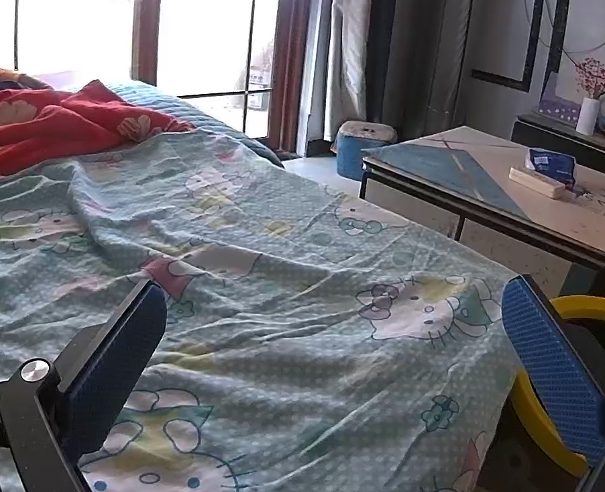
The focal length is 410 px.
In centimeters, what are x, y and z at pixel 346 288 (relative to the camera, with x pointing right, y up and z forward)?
(3.5, -3.5, 33.5)

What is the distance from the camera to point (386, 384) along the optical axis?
24.4cm

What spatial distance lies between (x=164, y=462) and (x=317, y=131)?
7.039 feet

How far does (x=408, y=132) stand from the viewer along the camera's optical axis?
2.38m

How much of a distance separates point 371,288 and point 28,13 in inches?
64.95

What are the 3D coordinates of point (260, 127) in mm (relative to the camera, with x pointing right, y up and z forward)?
(-236, 649, 2210)

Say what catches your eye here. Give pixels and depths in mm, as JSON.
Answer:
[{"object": "bed sheet", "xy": [261, 283], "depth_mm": 335}]

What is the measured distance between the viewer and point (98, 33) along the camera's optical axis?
1401 mm

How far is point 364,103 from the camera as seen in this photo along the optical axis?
2.06m

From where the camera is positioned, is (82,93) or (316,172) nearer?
(82,93)

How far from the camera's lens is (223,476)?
0.612ft

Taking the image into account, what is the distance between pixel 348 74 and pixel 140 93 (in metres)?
1.13

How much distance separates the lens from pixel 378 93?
2.13 m

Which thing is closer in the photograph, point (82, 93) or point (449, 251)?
point (449, 251)

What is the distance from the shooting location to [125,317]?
89 mm

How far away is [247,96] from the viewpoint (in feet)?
6.75

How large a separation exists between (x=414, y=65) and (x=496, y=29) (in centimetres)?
60.3

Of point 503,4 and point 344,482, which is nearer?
point 344,482
